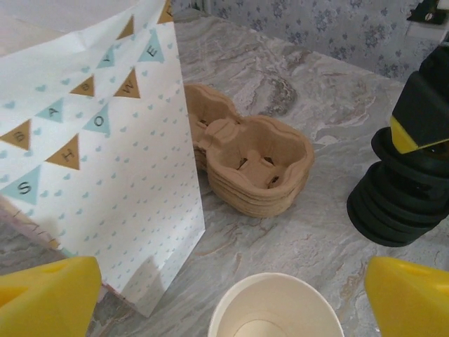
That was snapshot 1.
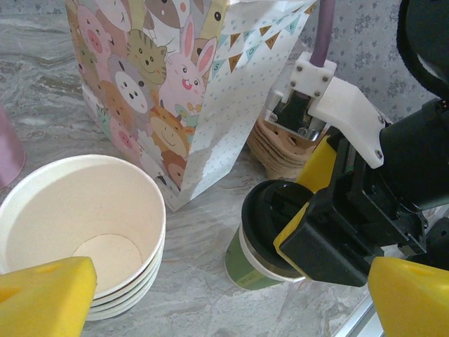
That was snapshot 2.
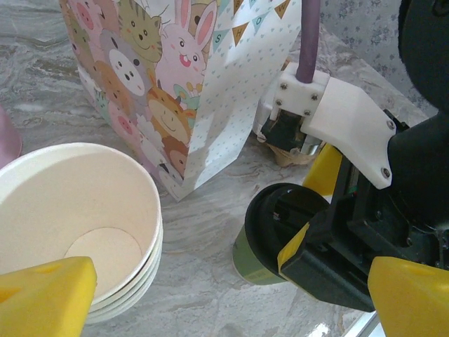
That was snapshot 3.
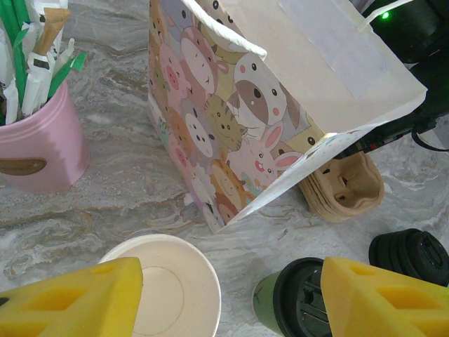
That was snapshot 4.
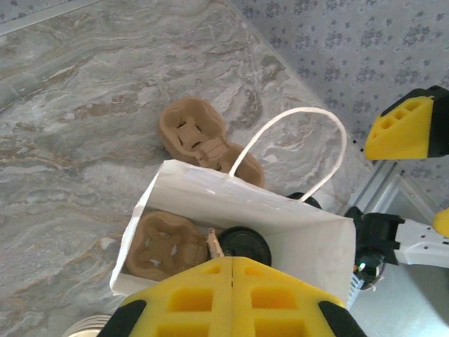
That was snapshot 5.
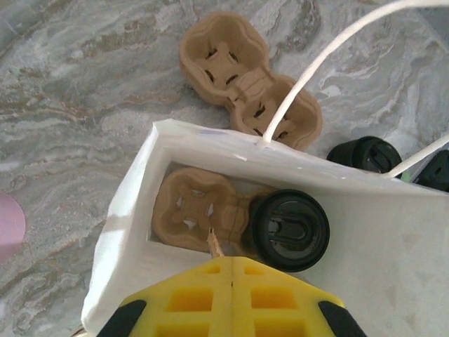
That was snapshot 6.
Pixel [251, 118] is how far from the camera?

397 mm

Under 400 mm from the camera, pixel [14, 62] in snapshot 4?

yes

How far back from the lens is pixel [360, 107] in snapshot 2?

172 mm

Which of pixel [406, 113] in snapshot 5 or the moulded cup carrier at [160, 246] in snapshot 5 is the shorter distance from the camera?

pixel [406, 113] in snapshot 5

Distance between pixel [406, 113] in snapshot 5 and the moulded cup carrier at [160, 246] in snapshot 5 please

398 mm

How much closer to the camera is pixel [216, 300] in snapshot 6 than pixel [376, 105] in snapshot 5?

628 mm

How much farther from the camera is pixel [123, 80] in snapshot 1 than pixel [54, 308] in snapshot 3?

58 mm

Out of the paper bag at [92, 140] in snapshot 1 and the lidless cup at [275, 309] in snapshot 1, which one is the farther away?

the lidless cup

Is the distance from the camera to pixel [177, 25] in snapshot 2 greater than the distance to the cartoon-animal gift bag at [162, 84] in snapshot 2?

no

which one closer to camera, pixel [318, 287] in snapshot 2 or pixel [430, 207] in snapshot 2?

pixel [430, 207] in snapshot 2

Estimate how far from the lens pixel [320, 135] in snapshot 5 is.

683 mm

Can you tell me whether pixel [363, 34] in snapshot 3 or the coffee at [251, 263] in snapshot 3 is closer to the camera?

the coffee at [251, 263] in snapshot 3

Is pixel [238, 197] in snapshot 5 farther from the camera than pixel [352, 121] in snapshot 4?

yes

